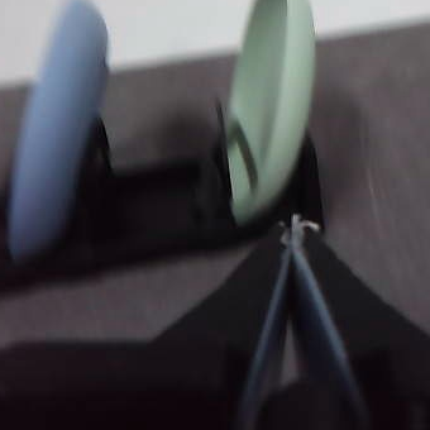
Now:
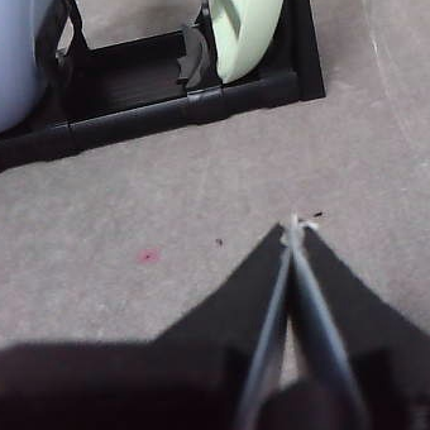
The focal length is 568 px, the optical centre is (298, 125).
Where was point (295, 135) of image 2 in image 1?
hidden
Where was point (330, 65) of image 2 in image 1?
[330, 204]
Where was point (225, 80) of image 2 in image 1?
[239, 221]
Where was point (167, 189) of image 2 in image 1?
hidden
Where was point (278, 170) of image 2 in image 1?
hidden
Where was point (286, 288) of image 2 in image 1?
on the gripper
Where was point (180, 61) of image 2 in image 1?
[195, 191]
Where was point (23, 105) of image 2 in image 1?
[56, 236]
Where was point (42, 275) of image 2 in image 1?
hidden
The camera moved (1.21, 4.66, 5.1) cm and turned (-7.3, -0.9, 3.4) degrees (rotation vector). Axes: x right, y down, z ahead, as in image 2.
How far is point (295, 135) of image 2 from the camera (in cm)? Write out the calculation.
Match in image 1: hidden, so can't triangulate
Depth ≈ 35.5 cm
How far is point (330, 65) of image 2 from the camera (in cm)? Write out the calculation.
Match in image 1: (330, 204)
Lens distortion: small
Corrected for the turn = (330, 204) rotated by (7.3, 0.9, -3.4) degrees = (341, 129)
Parallax in y = 129 - 65 = 64 px
Pixels from centre = 129 - 125 = 4 px
Depth = (focal length × move down - pixels from centre × move ahead) / parallax = (568 × 4.66 - 4 × 5.1) / 64 = (2646.88 - 20.4) / 64 = 2626.48 / 64 = 41.0 cm
